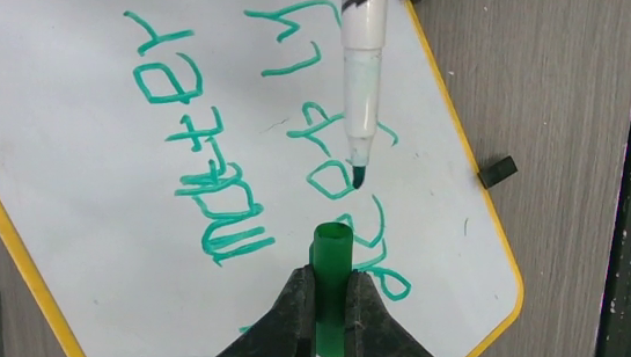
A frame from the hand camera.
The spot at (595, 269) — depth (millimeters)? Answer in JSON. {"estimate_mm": 370}
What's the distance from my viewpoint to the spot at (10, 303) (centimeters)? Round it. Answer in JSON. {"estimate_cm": 52}
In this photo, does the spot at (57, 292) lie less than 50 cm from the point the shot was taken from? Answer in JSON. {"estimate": true}
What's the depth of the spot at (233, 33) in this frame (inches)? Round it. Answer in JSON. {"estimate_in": 11}
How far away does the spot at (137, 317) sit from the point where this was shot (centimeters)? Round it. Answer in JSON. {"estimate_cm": 22}
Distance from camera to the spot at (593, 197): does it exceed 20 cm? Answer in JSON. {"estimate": true}
